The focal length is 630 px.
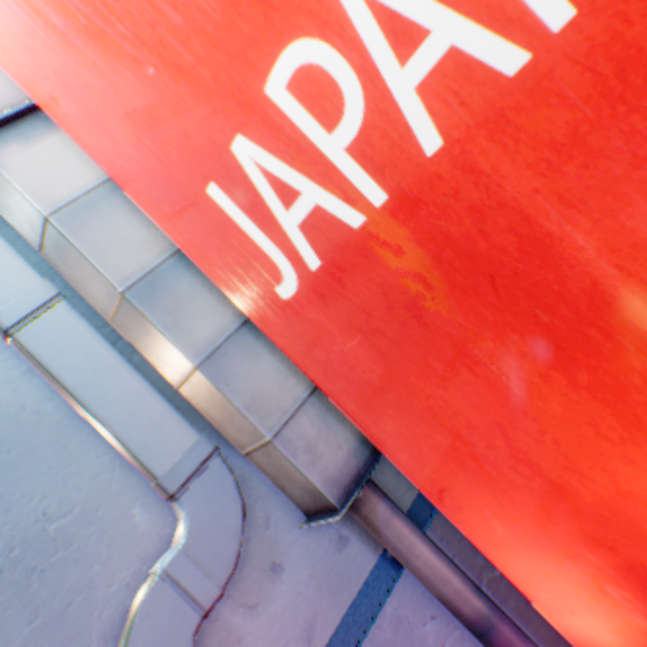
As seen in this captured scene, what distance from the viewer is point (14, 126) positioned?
10.2ft

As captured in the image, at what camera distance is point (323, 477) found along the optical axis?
3183 millimetres

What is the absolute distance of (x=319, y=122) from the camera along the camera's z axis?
196 centimetres

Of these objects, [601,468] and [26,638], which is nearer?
[601,468]

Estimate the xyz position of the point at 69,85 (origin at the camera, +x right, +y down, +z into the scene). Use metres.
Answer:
(-1.08, -1.03, 2.68)

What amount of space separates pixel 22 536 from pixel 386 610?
74.2 inches

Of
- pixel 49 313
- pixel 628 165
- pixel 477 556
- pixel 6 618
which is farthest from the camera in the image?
pixel 477 556

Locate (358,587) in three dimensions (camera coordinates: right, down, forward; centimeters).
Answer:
(21, 141, 356)

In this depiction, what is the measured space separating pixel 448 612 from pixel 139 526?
182cm

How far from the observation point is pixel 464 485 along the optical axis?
2.84m

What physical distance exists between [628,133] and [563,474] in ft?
4.63

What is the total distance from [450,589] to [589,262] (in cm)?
230

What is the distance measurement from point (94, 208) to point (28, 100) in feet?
2.18

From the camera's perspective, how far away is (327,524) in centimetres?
360

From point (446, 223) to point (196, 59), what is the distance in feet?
3.39

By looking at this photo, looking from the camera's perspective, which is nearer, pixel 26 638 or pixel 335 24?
pixel 335 24

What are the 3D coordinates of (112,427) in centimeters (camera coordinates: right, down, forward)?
(-99, 47, 313)

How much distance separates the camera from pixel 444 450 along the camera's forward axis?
108 inches

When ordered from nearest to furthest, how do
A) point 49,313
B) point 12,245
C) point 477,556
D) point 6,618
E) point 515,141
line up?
point 515,141, point 6,618, point 49,313, point 12,245, point 477,556

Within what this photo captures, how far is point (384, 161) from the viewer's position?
190cm

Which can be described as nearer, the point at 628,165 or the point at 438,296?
the point at 628,165

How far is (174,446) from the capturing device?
322cm

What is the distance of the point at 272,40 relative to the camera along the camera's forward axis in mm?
1854
